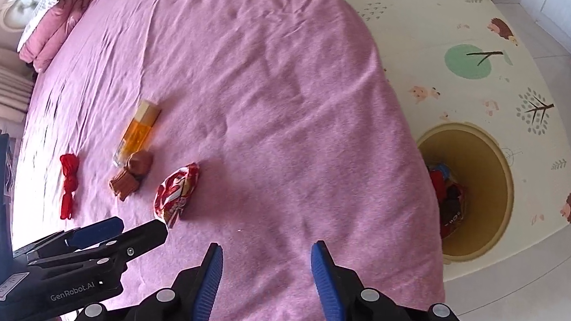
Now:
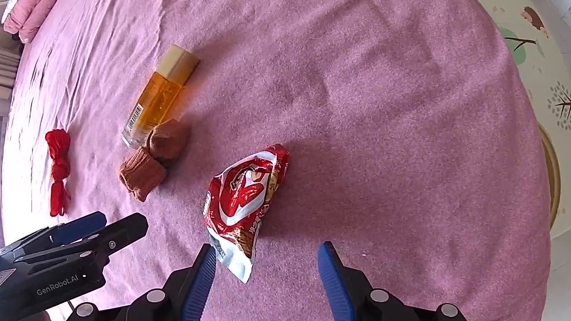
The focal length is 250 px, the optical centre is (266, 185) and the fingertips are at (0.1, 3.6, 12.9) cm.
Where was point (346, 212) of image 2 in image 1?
[229, 202]
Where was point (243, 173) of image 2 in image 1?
[172, 180]
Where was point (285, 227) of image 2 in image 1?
[196, 213]
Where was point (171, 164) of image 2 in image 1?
[141, 178]
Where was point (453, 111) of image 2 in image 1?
[305, 128]
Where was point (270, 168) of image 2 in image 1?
[185, 176]
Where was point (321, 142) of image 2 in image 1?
[218, 160]
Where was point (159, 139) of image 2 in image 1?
[133, 161]
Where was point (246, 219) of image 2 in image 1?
[167, 204]
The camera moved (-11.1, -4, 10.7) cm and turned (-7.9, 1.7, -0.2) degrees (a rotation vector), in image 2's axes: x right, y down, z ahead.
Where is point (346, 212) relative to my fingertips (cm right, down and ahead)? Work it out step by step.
Same point in image 1: (229, 202)
Lens distortion: small
With the camera's turn undone = (229, 202) rotated by (7.9, -1.7, 0.2) degrees = (221, 167)
Parallax in x = 221 - 346 = -125 px
Pixels from centre = 221 - 266 = -45 px
Depth = (focal length * move right - pixels from centre * move ahead) / parallax = (250 * (-11.1) - (-45) * 10.7) / (-125) = (-2775 - (-481.5)) / (-125) = -2293.5 / (-125) = 18.3 cm
Right of the camera: about 6.2 cm
Down from the camera: about 2.0 cm
From the fingertips = (right, down, depth) - fingertips = (6.2, 2.0, 18.3) - (0.1, 3.6, 12.9) = (6.1, -1.6, 5.4) cm
Between the fingers? no
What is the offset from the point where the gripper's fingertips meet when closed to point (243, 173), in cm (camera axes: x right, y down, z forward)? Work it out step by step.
Same point in image 1: (172, 180)
Lens distortion: too large to triangulate
Estimated depth: about 19.4 cm
Right of the camera = (x - centre x) * depth / focal length = (243 - 266) * 19.4 / 250 = -1.8 cm
Down from the camera = (y - centre y) * depth / focal length = (173 - 185) * 19.4 / 250 = -0.9 cm
From the fingertips = (right, down, depth) - fingertips = (-1.8, -0.9, 19.4) - (0.1, 3.6, 12.9) = (-1.9, -4.5, 6.5) cm
Between the fingers? no
